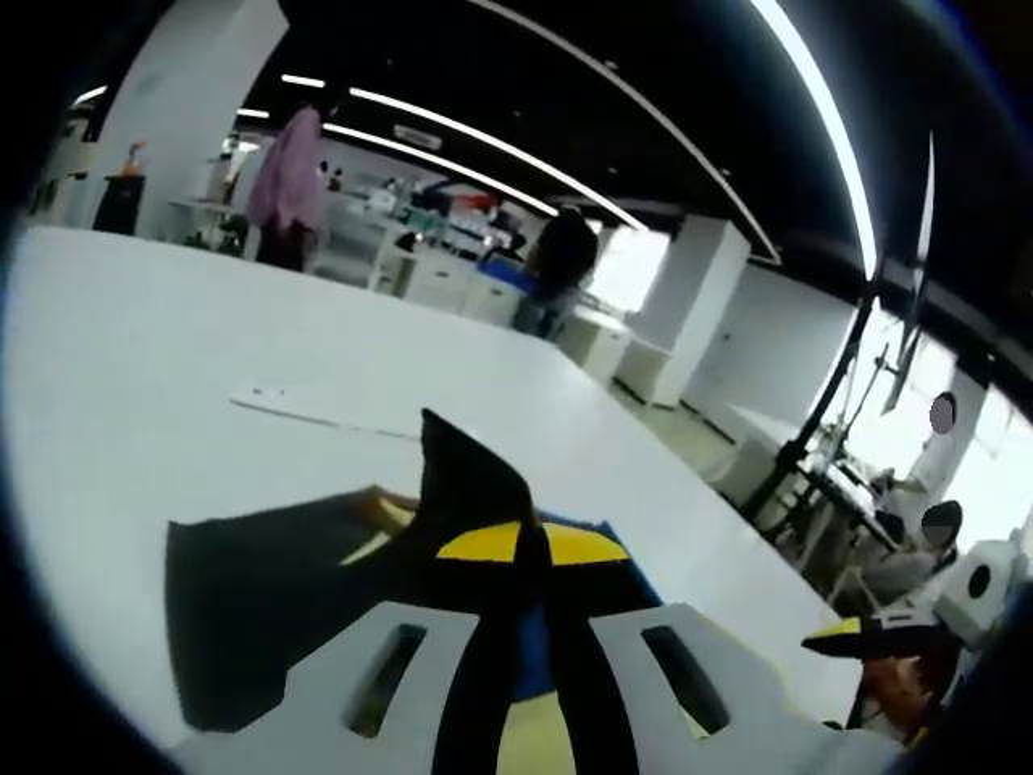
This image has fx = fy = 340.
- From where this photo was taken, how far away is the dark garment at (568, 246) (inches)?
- Around 86.4 in.
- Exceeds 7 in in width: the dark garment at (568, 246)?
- Yes.
